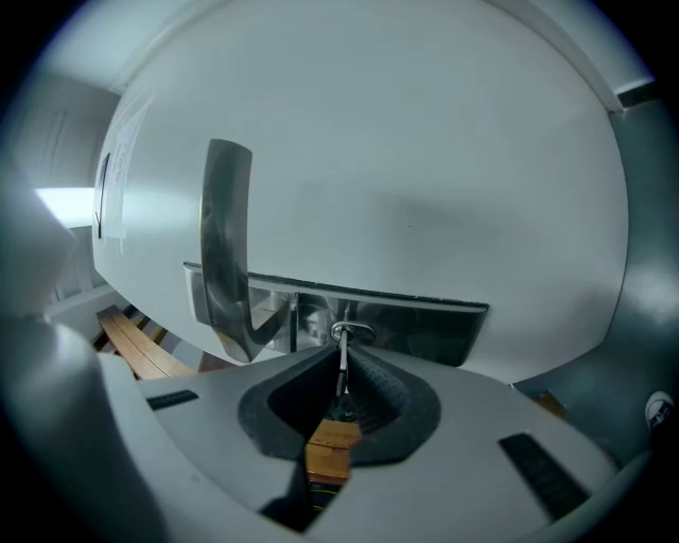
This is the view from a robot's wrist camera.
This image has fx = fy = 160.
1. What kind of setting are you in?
I'm indoors, facing a plain white door.
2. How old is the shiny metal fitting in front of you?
I can't tell its age from this photo.
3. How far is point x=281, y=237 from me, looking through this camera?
131 millimeters
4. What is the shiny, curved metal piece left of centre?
It's a lever handle.
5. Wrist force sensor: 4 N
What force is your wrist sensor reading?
My wrist force sensor reads 4 N.
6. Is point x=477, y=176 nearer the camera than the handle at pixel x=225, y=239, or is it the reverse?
The handle at pixel x=225, y=239
